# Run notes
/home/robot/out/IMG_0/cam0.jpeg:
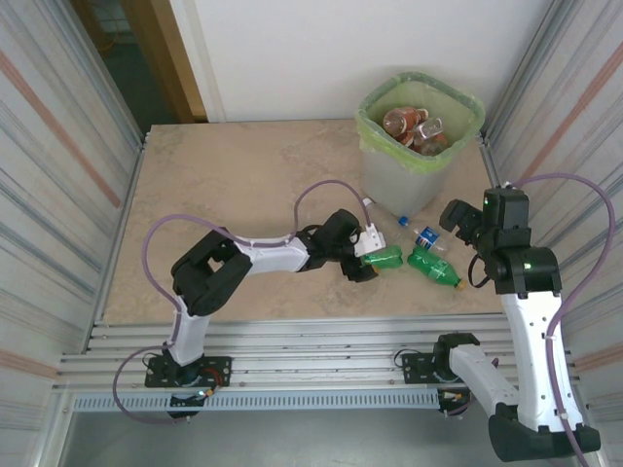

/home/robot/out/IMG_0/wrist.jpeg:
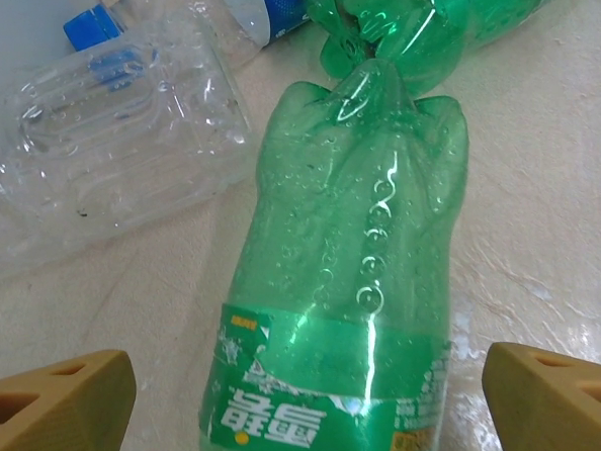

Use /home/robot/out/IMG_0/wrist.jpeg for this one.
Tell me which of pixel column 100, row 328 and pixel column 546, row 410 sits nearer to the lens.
Pixel column 546, row 410.
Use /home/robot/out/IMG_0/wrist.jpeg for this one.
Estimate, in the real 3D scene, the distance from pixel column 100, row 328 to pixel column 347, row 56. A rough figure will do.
~0.14 m.
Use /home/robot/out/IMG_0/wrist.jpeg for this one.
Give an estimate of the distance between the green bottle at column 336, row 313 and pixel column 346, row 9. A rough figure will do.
~0.10 m.
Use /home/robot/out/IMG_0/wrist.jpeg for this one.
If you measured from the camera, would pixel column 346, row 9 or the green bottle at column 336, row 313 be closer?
The green bottle at column 336, row 313.
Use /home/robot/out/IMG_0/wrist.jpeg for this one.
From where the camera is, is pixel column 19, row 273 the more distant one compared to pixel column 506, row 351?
Yes.
